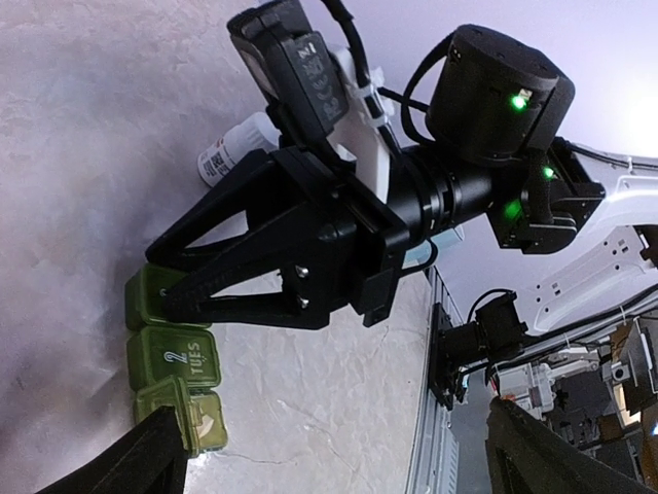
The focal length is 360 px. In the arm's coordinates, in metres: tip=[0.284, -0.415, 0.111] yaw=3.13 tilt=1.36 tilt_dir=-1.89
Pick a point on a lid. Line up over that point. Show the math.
Lid: pixel (213, 437)
Going straight down, the gripper lands at: (157, 448)
Error right in the picture ~ 0.015 m
Error up in the picture ~ 0.008 m
Picture right, in the arm's axes = (cos(yaw), sin(yaw)) = (cos(3.13), sin(3.13)) = (-1.000, 0.012)
Picture up, in the arm's axes = (-sin(yaw), cos(yaw)) = (-0.012, -1.000)
Move = error right * picture right + error up * picture up = 0.015 * (-1.000, 0.012) + 0.008 * (-0.012, -1.000) = (-0.015, -0.008) m
Target = tip + move = (0.284, -0.415) + (-0.015, -0.008) = (0.269, -0.423) m
Length of the move = sqrt((-0.015)**2 + (-0.008)**2) = 0.017 m
Already lined up (within 0.02 m)? 0.017 < 0.02, so yes
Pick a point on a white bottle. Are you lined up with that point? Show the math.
White bottle: pixel (257, 133)
Going straight down, the gripper lands at: (157, 448)
Error right in the picture ~ -0.020 m, ignoring height (the point only appears right of the landing spot because of the viewpoint)
Error up in the picture ~ 0.179 m
Picture right, in the arm's axes = (cos(yaw), sin(yaw)) = (cos(3.13), sin(3.13)) = (-1.000, 0.012)
Picture up, in the arm's axes = (-sin(yaw), cos(yaw)) = (-0.012, -1.000)
Move = error right * picture right + error up * picture up = -0.020 * (-1.000, 0.012) + 0.179 * (-0.012, -1.000) = (0.018, -0.179) m
Target = tip + move = (0.284, -0.415) + (0.018, -0.179) = (0.302, -0.594) m
Length of the move = sqrt(0.018**2 + (-0.179)**2) = 0.180 m
Lined up (within 0.02 m)? 0.180 >= 0.02, so no
